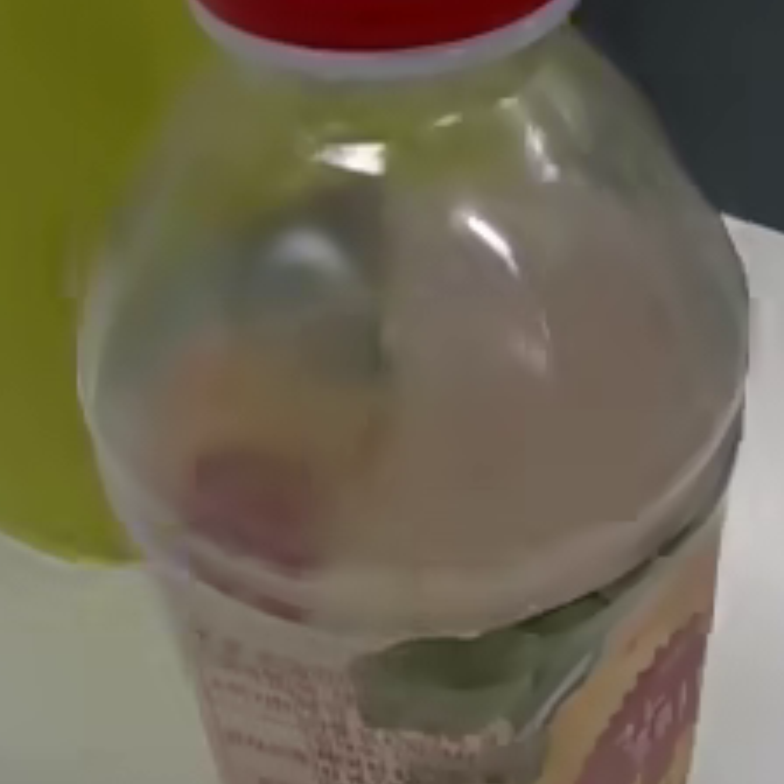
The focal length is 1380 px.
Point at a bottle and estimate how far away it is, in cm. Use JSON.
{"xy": [418, 393], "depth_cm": 11.2}
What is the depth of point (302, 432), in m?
0.113
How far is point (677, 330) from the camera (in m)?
0.119
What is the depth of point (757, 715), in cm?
27.0
